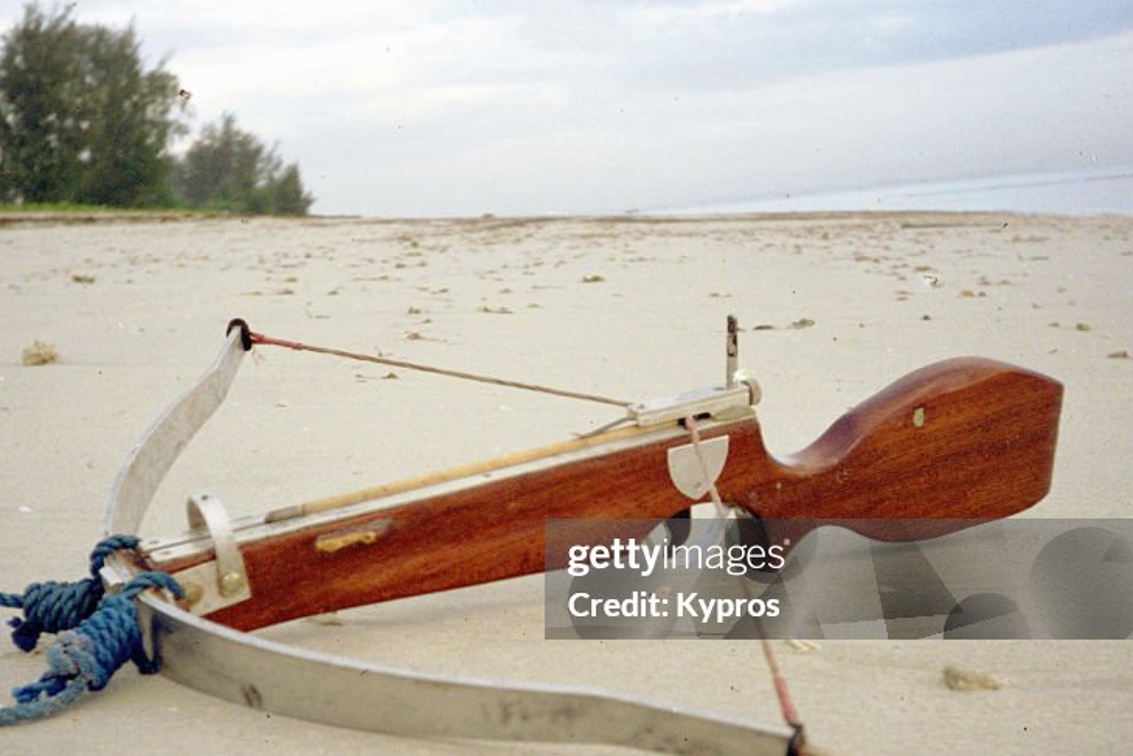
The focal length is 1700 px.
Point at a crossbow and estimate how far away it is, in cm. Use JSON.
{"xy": [494, 534], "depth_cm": 104.6}
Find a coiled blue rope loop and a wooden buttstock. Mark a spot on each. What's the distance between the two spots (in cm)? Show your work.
Coiled blue rope loop: pixel (47, 613), depth ≈ 105.2 cm
Wooden buttstock: pixel (834, 478), depth ≈ 109.6 cm
Difference across the image ≈ 50.5 cm
Depth difference = 109.6 - 105.2 = 4.4 cm
Straight-line distance = √(difference across the image² + depth difference²) = √(50.5² + 4.4²) = 50.7 cm
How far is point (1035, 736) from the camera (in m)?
0.93
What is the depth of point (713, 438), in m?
1.06
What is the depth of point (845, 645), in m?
1.05
